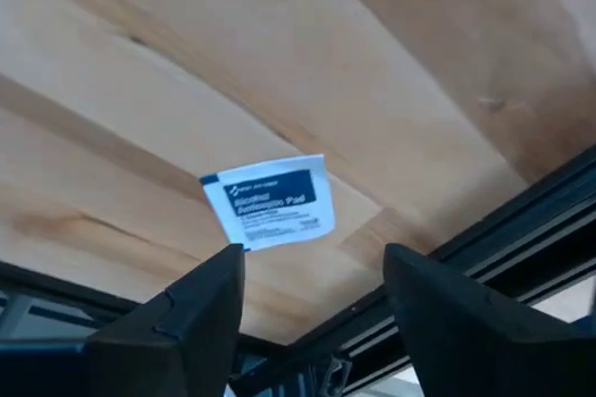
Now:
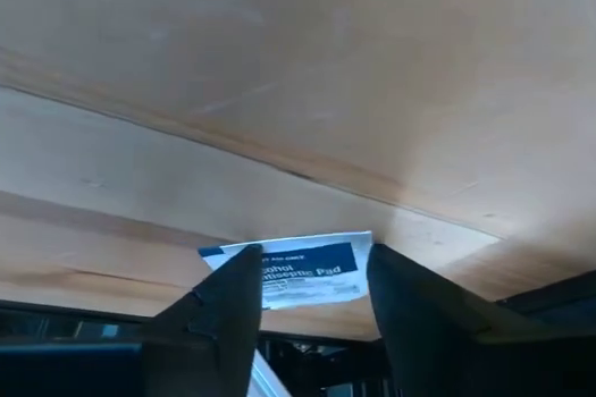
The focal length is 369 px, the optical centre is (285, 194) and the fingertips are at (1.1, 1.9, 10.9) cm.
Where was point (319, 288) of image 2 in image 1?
[289, 222]
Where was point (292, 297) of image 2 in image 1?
[268, 235]
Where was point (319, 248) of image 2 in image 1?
[288, 174]
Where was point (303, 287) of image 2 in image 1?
[277, 221]
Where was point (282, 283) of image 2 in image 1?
[260, 216]
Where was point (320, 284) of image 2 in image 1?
[290, 216]
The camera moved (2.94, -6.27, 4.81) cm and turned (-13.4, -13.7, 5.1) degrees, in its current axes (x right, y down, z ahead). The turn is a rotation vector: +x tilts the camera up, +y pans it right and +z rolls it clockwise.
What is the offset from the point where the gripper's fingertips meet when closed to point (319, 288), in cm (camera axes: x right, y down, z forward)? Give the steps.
Match in image 1: (289, 222)
Lens distortion: small
Corrected for the turn = (289, 222) rotated by (13.4, 13.7, -5.1) degrees = (379, 130)
Parallax in y = 130 − 288 = -158 px
Pixels from centre = 130 − 194 = -64 px
Depth = (focal length × move down − pixels from centre × move ahead) / parallax = (369 × (-6.27) − (-64) × 4.81) / (-158) = (-2313.63 − (-307.84)) / (-158) = -2005.79 / (-158) = 12.7 cm
Right of the camera = (x − centre x) × depth / focal length = (319 − 285) × 12.7 / 369 = 1.2 cm
Down from the camera = (y − centre y) × depth / focal length = (288 − 194) × 12.7 / 369 = 3.2 cm
Offset = (right, down, depth) − fingertips = (1.2, 3.2, 12.7) − (1.1, 1.9, 10.9) = (0.1, 1.3, 1.8) cm
Between the fingers? no
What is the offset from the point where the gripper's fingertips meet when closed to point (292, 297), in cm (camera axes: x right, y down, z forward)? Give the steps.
Match in image 1: (268, 235)
Lens distortion: small
Corrected for the turn = (268, 235) rotated by (13.4, 13.7, -5.1) degrees = (357, 145)
Parallax in y = 145 − 297 = -152 px
Pixels from centre = 145 − 194 = -49 px
Depth = (focal length × move down − pixels from centre × move ahead) / parallax = (369 × (-6.27) − (-49) × 4.81) / (-152) = (-2313.63 − (-235.69)) / (-152) = -2077.94 / (-152) = 13.7 cm
Right of the camera = (x − centre x) × depth / focal length = (292 − 285) × 13.7 / 369 = 0.3 cm
Down from the camera = (y − centre y) × depth / focal length = (297 − 194) × 13.7 / 369 = 3.8 cm
Offset = (right, down, depth) − fingertips = (0.3, 3.8, 13.7) − (1.1, 1.9, 10.9) = (-0.8, 1.9, 2.8) cm
Between the fingers? no
